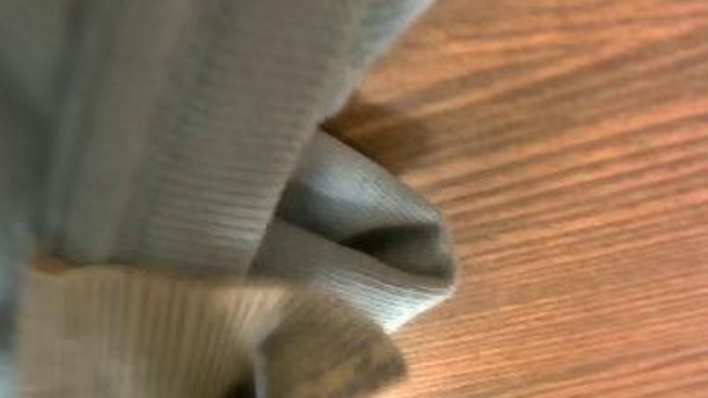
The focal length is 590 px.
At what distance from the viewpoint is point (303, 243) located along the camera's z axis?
0.10 meters

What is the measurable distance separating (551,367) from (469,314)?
36 millimetres

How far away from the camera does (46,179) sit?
0.255ft

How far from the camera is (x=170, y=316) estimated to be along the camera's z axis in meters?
0.09

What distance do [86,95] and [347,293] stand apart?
2.01 inches

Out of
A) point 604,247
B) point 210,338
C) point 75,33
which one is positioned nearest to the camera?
point 75,33

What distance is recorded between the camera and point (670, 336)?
0.15 m

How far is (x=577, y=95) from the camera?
0.312ft

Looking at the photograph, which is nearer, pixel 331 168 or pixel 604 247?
pixel 331 168

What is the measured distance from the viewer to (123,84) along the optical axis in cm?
7.3

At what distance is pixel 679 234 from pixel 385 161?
0.212 feet

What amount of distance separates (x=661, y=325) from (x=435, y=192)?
0.08 metres

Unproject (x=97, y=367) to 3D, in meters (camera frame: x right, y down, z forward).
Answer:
(-0.045, 0.030, 0.098)

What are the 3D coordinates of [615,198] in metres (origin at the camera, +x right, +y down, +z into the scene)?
(0.046, 0.000, 0.113)

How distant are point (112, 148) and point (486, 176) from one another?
60 millimetres

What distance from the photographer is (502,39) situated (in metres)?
0.09

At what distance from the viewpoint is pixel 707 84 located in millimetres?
99

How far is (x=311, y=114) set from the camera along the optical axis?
8.3 centimetres

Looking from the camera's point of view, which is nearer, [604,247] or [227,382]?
[227,382]

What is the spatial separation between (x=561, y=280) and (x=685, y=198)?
2.6 cm

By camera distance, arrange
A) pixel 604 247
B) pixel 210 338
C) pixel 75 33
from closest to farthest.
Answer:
pixel 75 33, pixel 210 338, pixel 604 247

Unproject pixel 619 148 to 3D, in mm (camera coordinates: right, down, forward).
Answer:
(43, -8, 105)
